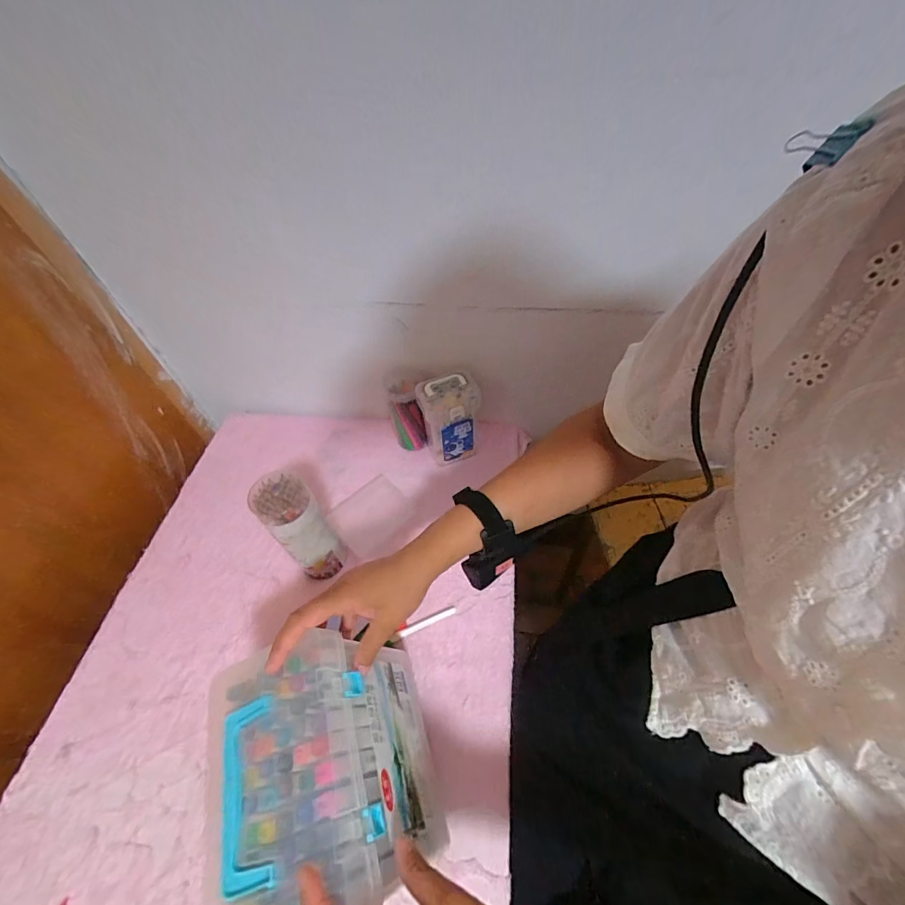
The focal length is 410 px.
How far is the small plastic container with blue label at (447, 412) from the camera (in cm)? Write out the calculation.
Edges: (447, 374), (447, 463)
Actual size ≈ 14.4 cm
Size in the image = 463 - 374 = 89 px
Depth = focal length × actual size / size in the image = 410 × 14.4 / 89 = 66.3 cm
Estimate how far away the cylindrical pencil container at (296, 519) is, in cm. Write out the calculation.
Edges: (261, 477), (341, 571)
Actual size ≈ 16.1 cm
Size in the image = √((341 - 261)² + (571 - 477)²) = 123 px
Depth = focal length × actual size / size in the image = 410 × 16.1 / 123 = 53.7 cm
